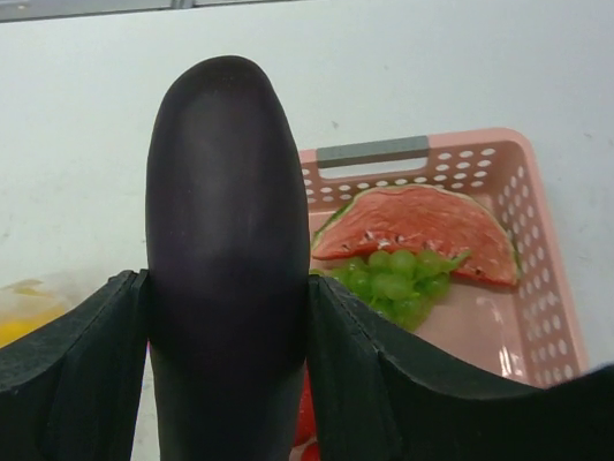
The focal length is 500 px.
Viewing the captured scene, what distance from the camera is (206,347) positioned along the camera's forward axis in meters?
0.128

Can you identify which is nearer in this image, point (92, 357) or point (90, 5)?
point (92, 357)

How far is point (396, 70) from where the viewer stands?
497 millimetres

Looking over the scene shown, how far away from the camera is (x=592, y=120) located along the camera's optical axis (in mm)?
455

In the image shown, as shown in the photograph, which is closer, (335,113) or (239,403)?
(239,403)

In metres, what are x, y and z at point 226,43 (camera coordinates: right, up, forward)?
(-0.089, 0.205, 0.537)

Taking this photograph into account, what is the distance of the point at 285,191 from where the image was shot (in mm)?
132

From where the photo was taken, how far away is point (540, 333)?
359 mm

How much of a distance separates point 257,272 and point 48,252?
42.0 centimetres

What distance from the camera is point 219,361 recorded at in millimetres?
129

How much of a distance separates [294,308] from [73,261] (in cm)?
39.6

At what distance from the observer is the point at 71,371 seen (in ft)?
0.242

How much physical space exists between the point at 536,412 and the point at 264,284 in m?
0.089

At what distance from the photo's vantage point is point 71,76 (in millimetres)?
548

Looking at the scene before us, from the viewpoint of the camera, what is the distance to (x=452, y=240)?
389 millimetres

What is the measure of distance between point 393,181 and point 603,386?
1.233 feet

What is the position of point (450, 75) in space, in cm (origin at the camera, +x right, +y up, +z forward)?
(13.3, 14.5, 48.7)

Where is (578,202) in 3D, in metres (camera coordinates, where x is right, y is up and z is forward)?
(0.215, 0.023, 0.431)

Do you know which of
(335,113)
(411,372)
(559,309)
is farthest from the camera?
(335,113)

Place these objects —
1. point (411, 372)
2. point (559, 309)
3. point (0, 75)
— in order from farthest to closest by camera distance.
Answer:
point (0, 75) → point (559, 309) → point (411, 372)

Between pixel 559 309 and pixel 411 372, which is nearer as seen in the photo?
pixel 411 372

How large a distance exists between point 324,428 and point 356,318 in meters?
0.031

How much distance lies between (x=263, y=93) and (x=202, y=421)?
9.1 centimetres
